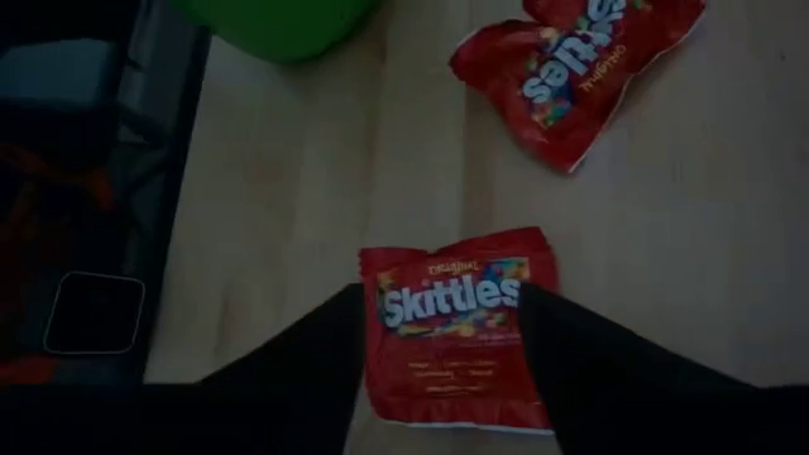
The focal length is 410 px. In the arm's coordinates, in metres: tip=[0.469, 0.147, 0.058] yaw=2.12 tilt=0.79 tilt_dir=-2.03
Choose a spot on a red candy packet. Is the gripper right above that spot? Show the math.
Red candy packet: at (448, 378)
Going straight down, the gripper lands at: (500, 314)
Offset right in the picture ~ -0.021 m
Offset up in the picture ~ -0.023 m
Picture right, in the arm's axes = (cos(yaw), sin(yaw)) = (cos(2.12), sin(2.12)) = (-0.522, 0.853)
Picture up, in the arm's axes = (-sin(yaw), cos(yaw)) = (-0.853, -0.522)
Move = offset right * picture right + offset up * picture up = -0.021 * (-0.522, 0.853) + (-0.023) * (-0.853, -0.522) = (0.031, -0.006) m
Target = tip + move = (0.469, 0.147) + (0.031, -0.006) = (0.500, 0.141) m
Distance to move = sqrt(0.031**2 + (-0.006)**2) = 0.032 m
Lined up (within 0.02 m)? 0.032 >= 0.02, so no
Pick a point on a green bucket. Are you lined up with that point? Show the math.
Green bucket: at (285, 30)
Going straight down, the gripper lands at: (500, 314)
Offset right in the picture ~ -0.090 m
Offset up in the picture ~ 0.138 m
Picture right, in the arm's axes = (cos(yaw), sin(yaw)) = (cos(2.12), sin(2.12)) = (-0.522, 0.853)
Picture up, in the arm's axes = (-sin(yaw), cos(yaw)) = (-0.853, -0.522)
Move = offset right * picture right + offset up * picture up = -0.090 * (-0.522, 0.853) + 0.138 * (-0.853, -0.522) = (-0.071, -0.149) m
Target = tip + move = (0.469, 0.147) + (-0.071, -0.149) = (0.398, -0.002) m
Distance to move = sqrt((-0.071)**2 + (-0.149)**2) = 0.165 m
Lined up (within 0.02 m)? 0.165 >= 0.02, so no
